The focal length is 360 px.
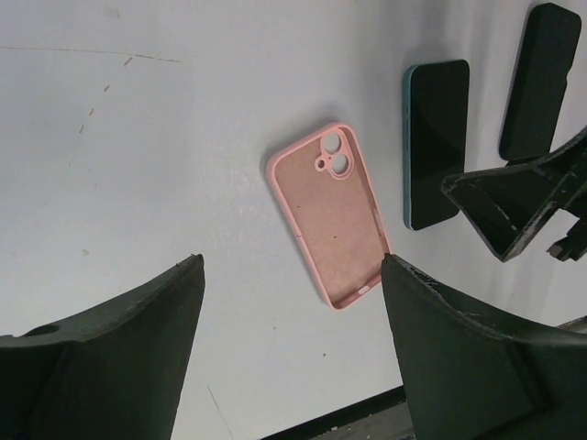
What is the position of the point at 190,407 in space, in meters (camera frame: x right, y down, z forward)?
(-0.081, 0.141, 0.272)

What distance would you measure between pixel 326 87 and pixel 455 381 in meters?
0.223

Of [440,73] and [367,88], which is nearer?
[367,88]

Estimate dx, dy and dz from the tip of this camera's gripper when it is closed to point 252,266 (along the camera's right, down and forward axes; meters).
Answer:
(-0.031, 0.015, 0.121)

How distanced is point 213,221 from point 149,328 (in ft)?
0.513

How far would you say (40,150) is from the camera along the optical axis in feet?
0.625

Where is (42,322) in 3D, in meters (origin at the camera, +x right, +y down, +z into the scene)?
(-0.153, 0.060, 0.213)

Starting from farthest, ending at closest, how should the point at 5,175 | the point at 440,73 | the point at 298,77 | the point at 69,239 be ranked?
the point at 440,73, the point at 298,77, the point at 69,239, the point at 5,175

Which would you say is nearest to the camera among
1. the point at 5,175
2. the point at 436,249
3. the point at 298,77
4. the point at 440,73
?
the point at 5,175

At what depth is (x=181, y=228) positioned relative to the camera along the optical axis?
23.8 centimetres

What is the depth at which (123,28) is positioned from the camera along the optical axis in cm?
19.2

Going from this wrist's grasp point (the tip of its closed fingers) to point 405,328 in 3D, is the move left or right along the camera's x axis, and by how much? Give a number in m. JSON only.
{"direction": "right", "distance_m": 0.038}

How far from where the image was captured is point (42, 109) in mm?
186

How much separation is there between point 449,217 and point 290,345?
198mm

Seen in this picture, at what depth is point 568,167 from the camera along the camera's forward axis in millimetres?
202

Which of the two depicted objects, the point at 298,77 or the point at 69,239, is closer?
the point at 69,239

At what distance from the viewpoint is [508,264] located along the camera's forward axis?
1.450ft

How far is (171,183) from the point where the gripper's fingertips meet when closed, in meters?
0.118

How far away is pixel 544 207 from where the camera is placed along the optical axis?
216mm

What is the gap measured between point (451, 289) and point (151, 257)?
190 millimetres

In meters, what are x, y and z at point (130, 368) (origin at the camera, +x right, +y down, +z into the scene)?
(-0.039, 0.034, 0.084)

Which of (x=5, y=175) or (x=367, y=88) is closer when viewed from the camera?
(x=5, y=175)

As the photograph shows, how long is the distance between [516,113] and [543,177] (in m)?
0.182

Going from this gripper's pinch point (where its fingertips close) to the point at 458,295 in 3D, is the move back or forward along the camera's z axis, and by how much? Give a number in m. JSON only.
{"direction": "back", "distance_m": 0.050}

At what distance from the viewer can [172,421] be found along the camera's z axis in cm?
11.4

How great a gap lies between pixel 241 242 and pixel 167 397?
0.519ft

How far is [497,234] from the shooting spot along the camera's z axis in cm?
24.6
